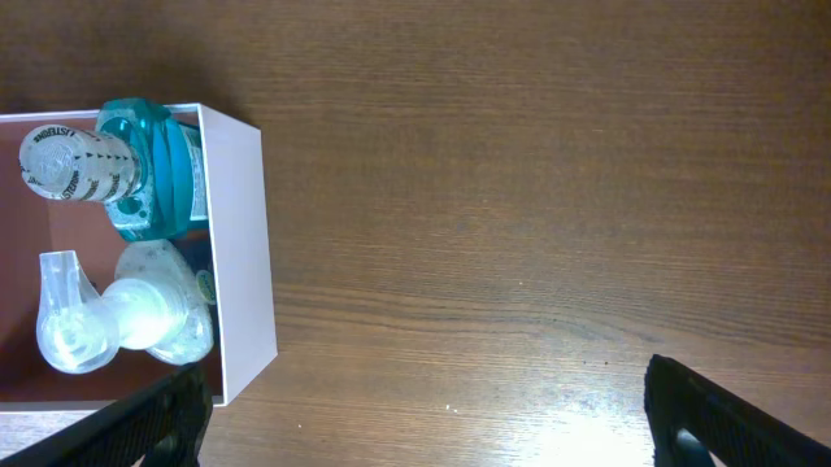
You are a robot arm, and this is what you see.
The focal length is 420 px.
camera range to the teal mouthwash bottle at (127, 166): 8 in
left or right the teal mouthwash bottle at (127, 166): left
